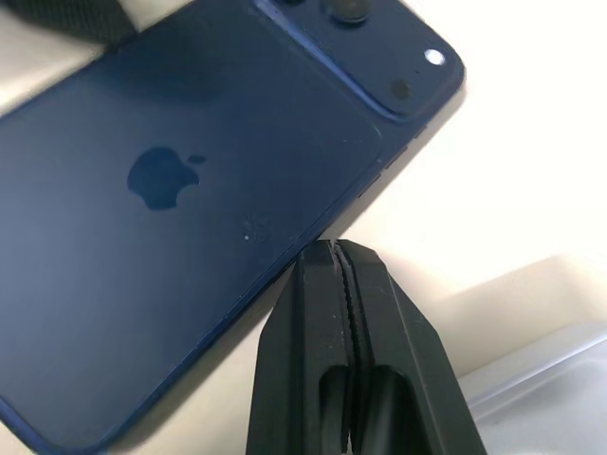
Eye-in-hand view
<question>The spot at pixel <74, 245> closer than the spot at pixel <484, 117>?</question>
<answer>yep</answer>
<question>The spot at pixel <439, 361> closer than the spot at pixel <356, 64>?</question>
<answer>yep</answer>
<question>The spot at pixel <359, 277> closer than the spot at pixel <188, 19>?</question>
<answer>yep</answer>
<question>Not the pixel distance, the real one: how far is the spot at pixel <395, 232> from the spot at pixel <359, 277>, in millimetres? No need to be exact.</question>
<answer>38 mm</answer>
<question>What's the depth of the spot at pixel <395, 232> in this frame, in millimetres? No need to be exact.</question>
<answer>106 mm</answer>
